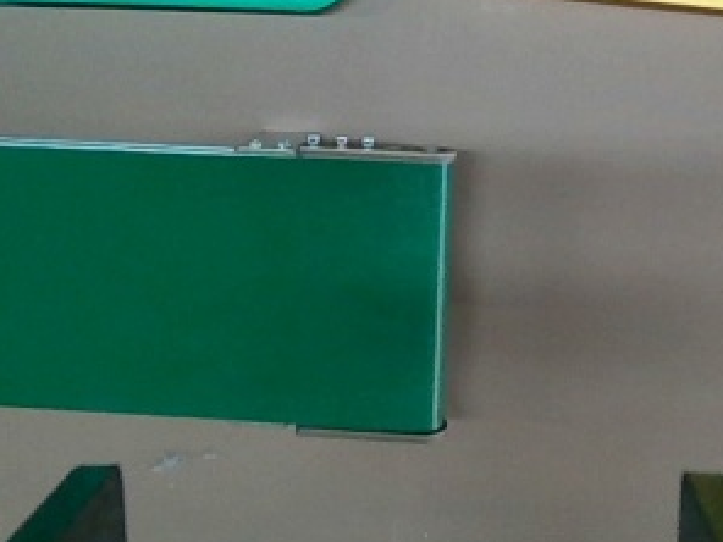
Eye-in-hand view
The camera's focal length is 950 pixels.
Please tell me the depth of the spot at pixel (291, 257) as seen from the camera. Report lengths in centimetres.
About 51.3 cm.
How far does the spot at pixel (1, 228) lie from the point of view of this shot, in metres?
About 0.534 m.
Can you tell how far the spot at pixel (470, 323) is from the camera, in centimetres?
About 58.1 cm.
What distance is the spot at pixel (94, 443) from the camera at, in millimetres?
About 647 mm.
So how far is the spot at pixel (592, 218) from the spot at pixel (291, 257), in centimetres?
About 17.8 cm.
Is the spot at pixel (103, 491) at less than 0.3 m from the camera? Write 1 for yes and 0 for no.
1
